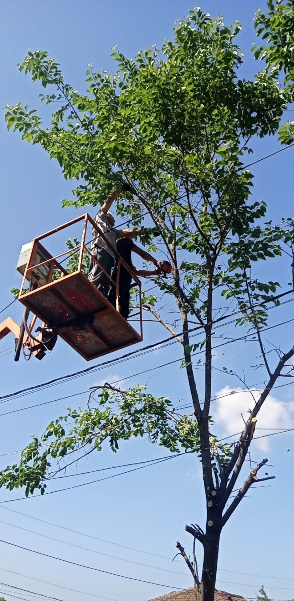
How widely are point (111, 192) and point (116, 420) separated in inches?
164

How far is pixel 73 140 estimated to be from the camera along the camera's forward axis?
1027 cm

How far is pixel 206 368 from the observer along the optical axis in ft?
29.5

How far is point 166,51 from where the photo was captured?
9.28 m

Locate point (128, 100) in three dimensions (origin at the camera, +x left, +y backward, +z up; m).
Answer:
(0.30, -9.12, 3.26)

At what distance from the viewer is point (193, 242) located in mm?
9578

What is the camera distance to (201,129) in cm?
909

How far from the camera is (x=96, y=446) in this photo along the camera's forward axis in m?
10.2

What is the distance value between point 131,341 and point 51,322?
4.18 ft

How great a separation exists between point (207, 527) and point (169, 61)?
23.9ft

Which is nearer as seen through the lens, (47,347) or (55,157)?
(47,347)

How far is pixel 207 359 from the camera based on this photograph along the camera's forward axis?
354 inches

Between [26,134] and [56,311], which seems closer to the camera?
[56,311]

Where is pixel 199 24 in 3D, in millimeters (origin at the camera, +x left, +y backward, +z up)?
(-855, -9164, 4518)

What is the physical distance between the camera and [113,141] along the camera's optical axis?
8812 mm

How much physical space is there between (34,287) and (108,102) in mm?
3945

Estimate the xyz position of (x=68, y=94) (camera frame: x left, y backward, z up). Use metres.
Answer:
(1.47, -10.45, 3.85)

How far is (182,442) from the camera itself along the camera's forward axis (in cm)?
990

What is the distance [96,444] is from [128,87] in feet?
20.9

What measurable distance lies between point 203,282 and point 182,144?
242cm
